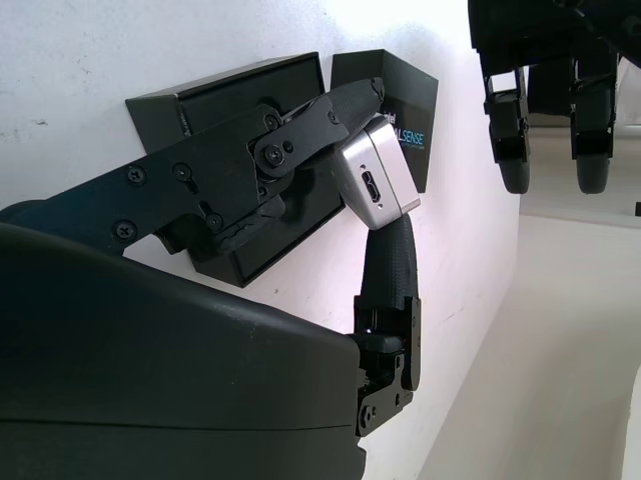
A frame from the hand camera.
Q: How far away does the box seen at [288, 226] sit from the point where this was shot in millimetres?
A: 197 millimetres
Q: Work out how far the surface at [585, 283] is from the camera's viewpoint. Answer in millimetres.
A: 1012 millimetres
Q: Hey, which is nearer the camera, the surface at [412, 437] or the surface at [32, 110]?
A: the surface at [32, 110]
